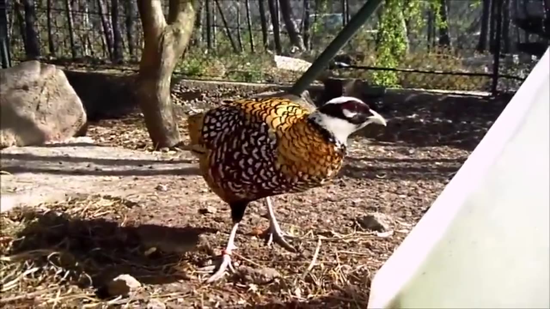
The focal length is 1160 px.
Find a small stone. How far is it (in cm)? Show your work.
Pixel: (257, 275)
Endpoints: (236, 273), (280, 276)
Size in the image = √((280 - 236)² + (276 - 273)²) = 44 px
True size ≈ 6.8 cm
Depth = focal length · true size / size in the image = 1160 · 6.8 / 44 = 179.3 cm
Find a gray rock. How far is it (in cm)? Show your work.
Pixel: (375, 222)
Endpoints: (357, 221), (390, 222)
Size in the image = √((390 - 357)² + (222 - 221)²) = 33 px
True size ≈ 5.8 cm
Depth = focal length · true size / size in the image = 1160 · 5.8 / 33 = 203.9 cm
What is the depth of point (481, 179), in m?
1.086
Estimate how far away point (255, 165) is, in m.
1.796
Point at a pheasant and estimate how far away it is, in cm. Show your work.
Pixel: (271, 152)
Endpoints: (206, 182), (368, 107)
Size in the image = √((368 - 206)² + (182 - 107)²) = 179 px
True size ≈ 27.7 cm
Depth = focal length · true size / size in the image = 1160 · 27.7 / 179 = 179.5 cm
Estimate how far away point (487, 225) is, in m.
1.064
